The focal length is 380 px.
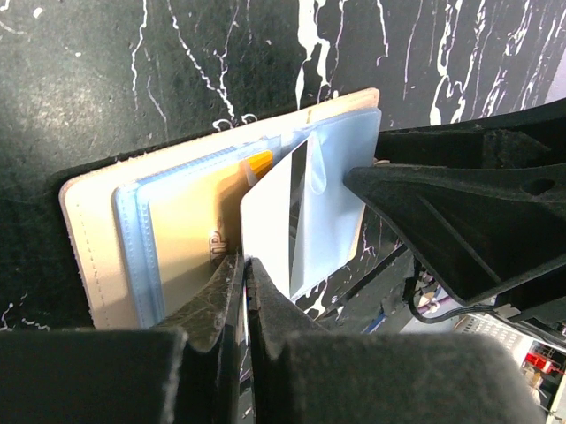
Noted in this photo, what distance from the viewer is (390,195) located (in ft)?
0.599

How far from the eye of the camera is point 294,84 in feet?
0.495

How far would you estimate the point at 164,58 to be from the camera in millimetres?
105

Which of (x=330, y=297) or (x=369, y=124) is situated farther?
(x=330, y=297)

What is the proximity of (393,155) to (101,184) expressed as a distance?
156mm

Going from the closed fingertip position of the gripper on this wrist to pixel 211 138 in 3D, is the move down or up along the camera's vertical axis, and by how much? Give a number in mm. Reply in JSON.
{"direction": "up", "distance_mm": 44}

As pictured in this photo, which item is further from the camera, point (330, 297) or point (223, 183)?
point (330, 297)

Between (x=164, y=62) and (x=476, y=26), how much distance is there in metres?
0.245

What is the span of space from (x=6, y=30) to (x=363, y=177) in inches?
5.81

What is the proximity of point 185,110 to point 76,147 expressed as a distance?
3.5 centimetres

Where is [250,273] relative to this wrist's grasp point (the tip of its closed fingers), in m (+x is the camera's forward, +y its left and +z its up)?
(-0.027, -0.005, 0.000)

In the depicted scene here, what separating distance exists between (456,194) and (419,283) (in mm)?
248

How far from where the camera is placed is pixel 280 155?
151mm

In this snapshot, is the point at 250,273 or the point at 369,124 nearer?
the point at 250,273

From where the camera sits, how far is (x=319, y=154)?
0.558 ft

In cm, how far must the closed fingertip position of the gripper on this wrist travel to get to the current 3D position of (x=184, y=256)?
2.5

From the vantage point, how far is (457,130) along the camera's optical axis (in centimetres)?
18.8

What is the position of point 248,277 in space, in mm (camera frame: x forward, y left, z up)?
(122, 11, -21)

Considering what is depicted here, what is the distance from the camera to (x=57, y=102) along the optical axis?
88 mm

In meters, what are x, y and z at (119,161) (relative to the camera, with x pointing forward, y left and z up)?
(0.106, 0.047, 0.015)

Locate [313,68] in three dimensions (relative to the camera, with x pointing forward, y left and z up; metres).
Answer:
(0.157, -0.012, 0.058)

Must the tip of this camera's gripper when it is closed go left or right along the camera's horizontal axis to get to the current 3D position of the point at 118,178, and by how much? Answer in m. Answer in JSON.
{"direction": "left", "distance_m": 0.031}

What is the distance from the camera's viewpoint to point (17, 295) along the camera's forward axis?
9.7cm

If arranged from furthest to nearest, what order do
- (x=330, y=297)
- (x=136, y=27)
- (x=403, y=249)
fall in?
(x=403, y=249) > (x=330, y=297) > (x=136, y=27)

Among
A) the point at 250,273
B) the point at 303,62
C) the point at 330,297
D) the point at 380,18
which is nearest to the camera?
the point at 250,273

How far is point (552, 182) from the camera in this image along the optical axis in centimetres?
13.7

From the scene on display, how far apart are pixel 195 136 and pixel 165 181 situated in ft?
0.064
